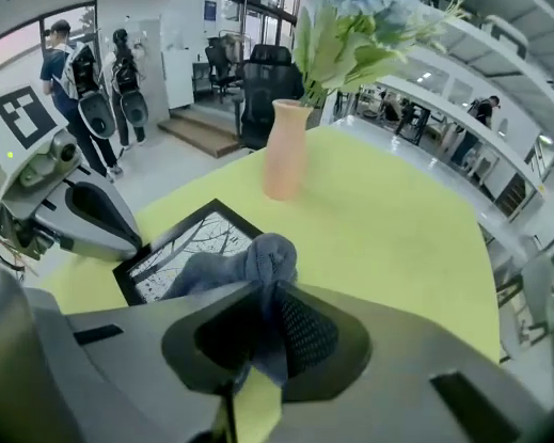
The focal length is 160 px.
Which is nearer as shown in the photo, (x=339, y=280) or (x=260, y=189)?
(x=339, y=280)

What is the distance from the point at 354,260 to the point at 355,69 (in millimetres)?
207

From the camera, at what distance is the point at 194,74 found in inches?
85.91

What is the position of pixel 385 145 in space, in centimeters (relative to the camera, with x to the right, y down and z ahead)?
(69.1, -45.7, 84.2)

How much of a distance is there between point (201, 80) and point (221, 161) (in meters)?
2.470

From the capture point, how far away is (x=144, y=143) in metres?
1.794

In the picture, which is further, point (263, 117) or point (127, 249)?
point (263, 117)

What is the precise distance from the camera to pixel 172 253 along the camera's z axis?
0.511 ft

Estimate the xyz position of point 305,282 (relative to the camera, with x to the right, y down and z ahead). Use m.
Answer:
(0.031, 0.065, 0.169)

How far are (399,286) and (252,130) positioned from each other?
141.8 centimetres

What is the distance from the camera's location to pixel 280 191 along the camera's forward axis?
22.8cm

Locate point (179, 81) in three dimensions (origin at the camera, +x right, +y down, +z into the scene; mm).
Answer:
(-1692, -2399, 1922)

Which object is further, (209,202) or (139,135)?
(139,135)

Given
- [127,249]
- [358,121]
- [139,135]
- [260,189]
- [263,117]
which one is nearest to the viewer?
[127,249]

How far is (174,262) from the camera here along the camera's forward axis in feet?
0.495

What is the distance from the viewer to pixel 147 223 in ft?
0.601

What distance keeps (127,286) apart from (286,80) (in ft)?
5.275

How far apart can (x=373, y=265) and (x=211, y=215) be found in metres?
0.214

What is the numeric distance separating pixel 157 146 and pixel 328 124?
7.308 ft

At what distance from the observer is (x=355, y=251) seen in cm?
20.1

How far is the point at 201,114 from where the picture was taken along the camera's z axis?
208.4 cm

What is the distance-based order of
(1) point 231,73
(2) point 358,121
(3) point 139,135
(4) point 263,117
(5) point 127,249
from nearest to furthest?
(5) point 127,249, (2) point 358,121, (4) point 263,117, (3) point 139,135, (1) point 231,73

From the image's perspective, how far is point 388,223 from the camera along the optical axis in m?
0.242
